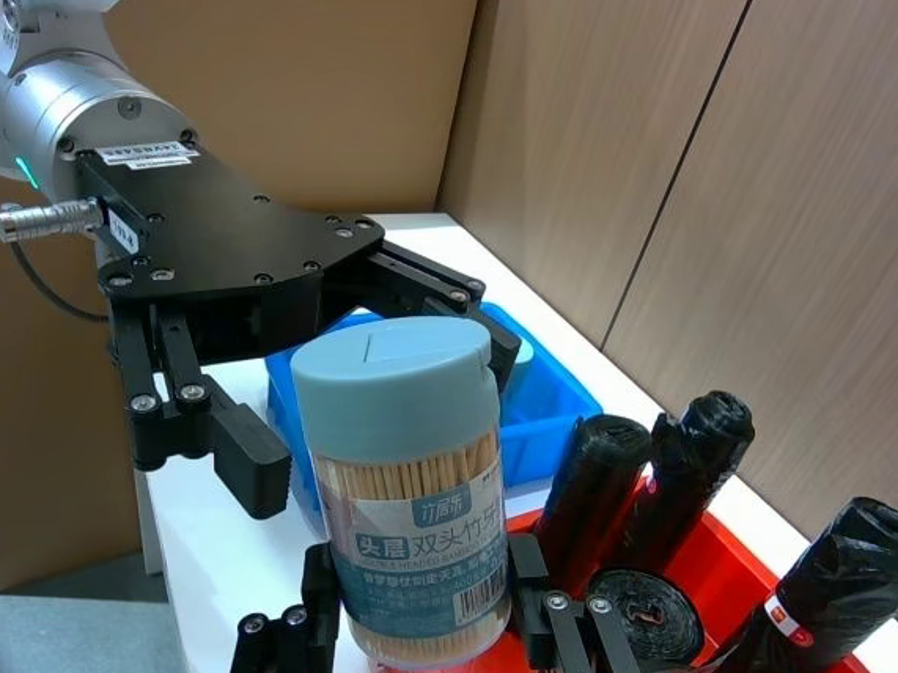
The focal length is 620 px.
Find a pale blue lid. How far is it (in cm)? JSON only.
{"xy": [397, 390], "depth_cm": 12.3}
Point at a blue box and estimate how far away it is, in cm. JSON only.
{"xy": [543, 403], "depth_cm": 54.7}
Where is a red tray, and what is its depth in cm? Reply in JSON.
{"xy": [714, 568], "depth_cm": 41.3}
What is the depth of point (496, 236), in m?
0.859
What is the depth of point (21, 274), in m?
0.724
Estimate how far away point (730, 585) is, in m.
0.404
